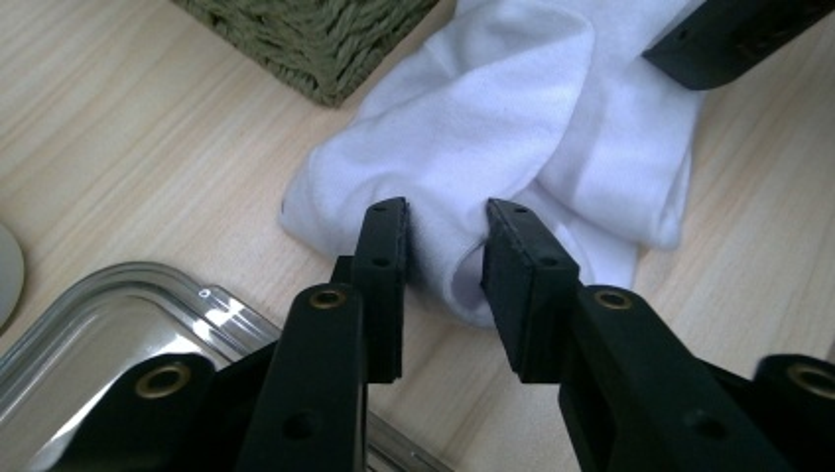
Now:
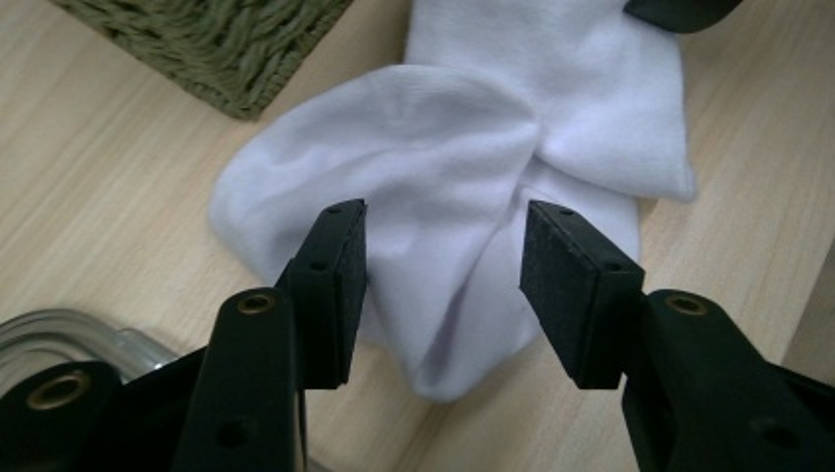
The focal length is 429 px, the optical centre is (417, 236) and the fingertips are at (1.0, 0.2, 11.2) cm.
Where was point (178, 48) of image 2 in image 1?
[288, 33]
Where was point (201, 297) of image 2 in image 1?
[279, 263]
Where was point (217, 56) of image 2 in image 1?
[325, 42]
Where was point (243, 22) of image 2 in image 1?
[348, 16]
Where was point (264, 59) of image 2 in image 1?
[355, 53]
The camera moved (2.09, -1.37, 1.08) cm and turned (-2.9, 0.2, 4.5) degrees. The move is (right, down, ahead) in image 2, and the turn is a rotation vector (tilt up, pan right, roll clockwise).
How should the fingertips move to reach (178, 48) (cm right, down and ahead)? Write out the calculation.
In image 1: (288, 33)
Lens distortion: small
Without the rotation = (288, 33) rotated by (2.9, -0.2, -4.5) degrees = (266, 17)
Parallax in x = 266 - 178 = 88 px
Pixels from centre = 266 - 417 = -151 px
Depth = (focal length * move right - pixels from centre * move ahead) / parallax = (429 * 2.09 - (-151) * 1.08) / 88 = (896.61 - (-163.08)) / 88 = 1059.69 / 88 = 12.0 cm
Right of the camera = (x - centre x) * depth / focal length = (178 - 417) * 12.0 / 429 = -6.7 cm
Down from the camera = (y - centre y) * depth / focal length = (48 - 236) * 12.0 / 429 = -5.3 cm
Offset = (right, down, depth) - fingertips = (-6.7, -5.3, 12.0) - (1.0, 0.2, 11.2) = (-7.7, -5.5, 0.8) cm
Between the fingers? no
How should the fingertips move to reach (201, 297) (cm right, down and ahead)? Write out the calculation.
In image 1: (279, 263)
Lens distortion: small
Without the rotation = (279, 263) rotated by (2.9, -0.2, -4.5) degrees = (279, 252)
Parallax in x = 279 - 201 = 78 px
Pixels from centre = 279 - 417 = -138 px
Depth = (focal length * move right - pixels from centre * move ahead) / parallax = (429 * 2.09 - (-138) * 1.08) / 78 = (896.61 - (-149.04)) / 78 = 1045.65 / 78 = 13.4 cm
Right of the camera = (x - centre x) * depth / focal length = (201 - 417) * 13.4 / 429 = -6.7 cm
Down from the camera = (y - centre y) * depth / focal length = (297 - 236) * 13.4 / 429 = 1.9 cm
Offset = (right, down, depth) - fingertips = (-6.7, 1.9, 13.4) - (1.0, 0.2, 11.2) = (-7.7, 1.7, 2.2) cm
Between the fingers? no
